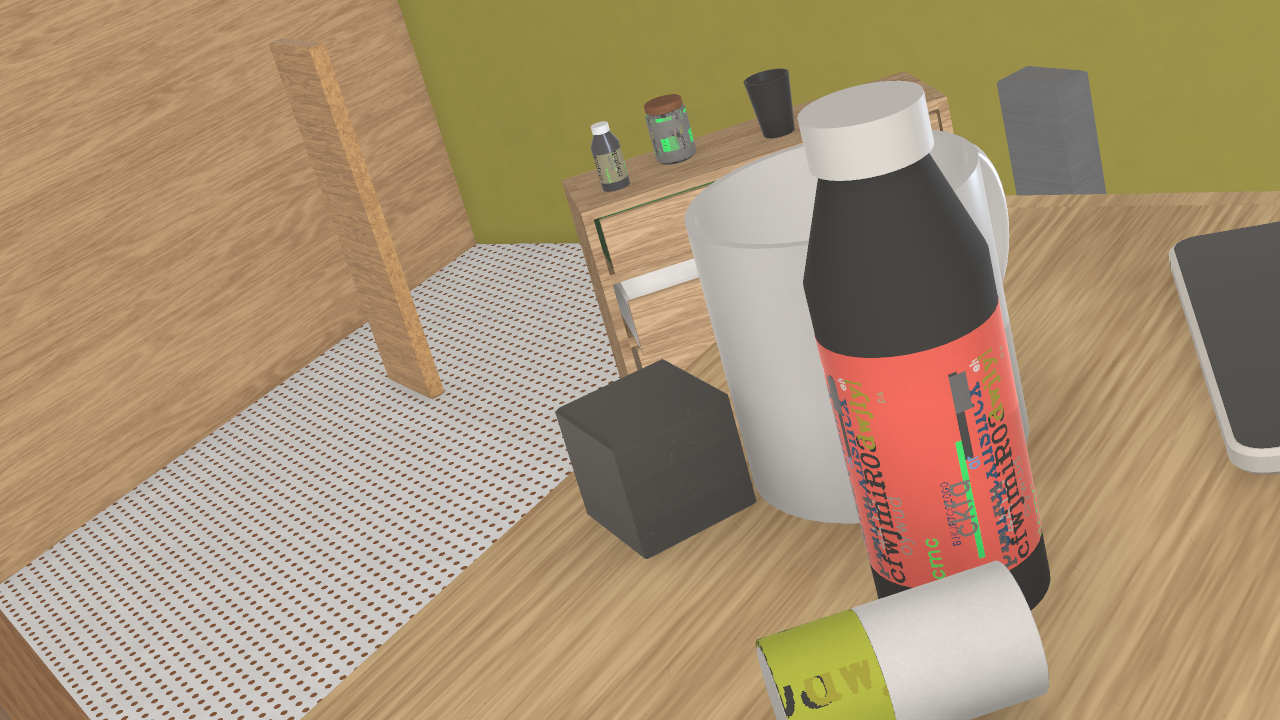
Range to pixel column 75, row 619? Measure in metres. Round it.
Approximately 3.4 m.
Range to pixel column 95, row 25? Measure in metres. Round it.
Approximately 3.8 m.
Range to the battery near column 912, row 654? Measure in metres. Round it.
Approximately 0.4 m.
Range to pixel column 1163, row 179? Measure in metres. Round it.
Approximately 3.6 m.
Range to the bottle near column 914, row 349? Measure in metres. Round it.
Approximately 0.4 m.
Range to the block near column 656, row 457? Measure in metres. Round it.
Approximately 0.5 m.
How far away does pixel column 1098, row 552 sit from the point where this was shot? Measure in metres. Round it.
Approximately 0.4 m.
Is pixel column 986, row 32 or is pixel column 503, row 211 the farther one from the camera?
Pixel column 503, row 211.
